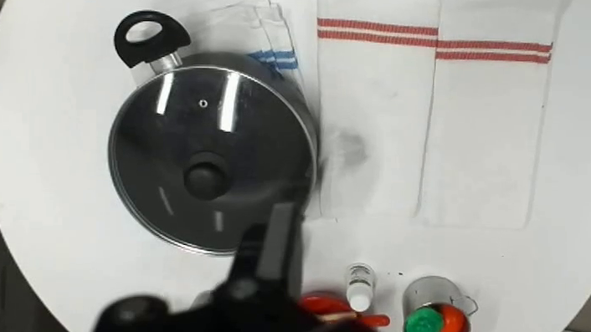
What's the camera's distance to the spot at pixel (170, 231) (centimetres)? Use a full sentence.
The range from the camera to the spot at pixel (170, 231) is 79.5 centimetres.
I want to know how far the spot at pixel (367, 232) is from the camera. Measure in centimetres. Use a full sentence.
The spot at pixel (367, 232) appears at a camera distance of 86.8 centimetres.
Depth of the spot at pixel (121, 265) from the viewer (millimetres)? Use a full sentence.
The estimated depth of the spot at pixel (121, 265) from the camera is 958 millimetres.
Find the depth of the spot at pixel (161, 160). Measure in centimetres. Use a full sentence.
Relative to the camera, the spot at pixel (161, 160) sits at a depth of 75.3 centimetres.
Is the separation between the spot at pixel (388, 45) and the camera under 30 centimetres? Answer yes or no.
No
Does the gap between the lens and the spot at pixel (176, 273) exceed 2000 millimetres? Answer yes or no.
No
